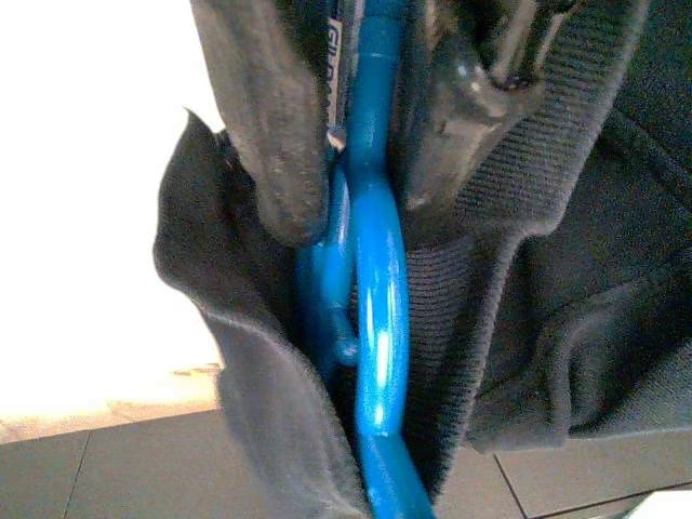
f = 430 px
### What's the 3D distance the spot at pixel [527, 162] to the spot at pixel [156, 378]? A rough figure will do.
112 centimeters.

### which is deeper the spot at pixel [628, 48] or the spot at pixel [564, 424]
The spot at pixel [564, 424].

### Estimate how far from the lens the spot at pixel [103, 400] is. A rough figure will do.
105 centimeters.

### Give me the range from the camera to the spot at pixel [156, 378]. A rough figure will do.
104 centimeters.

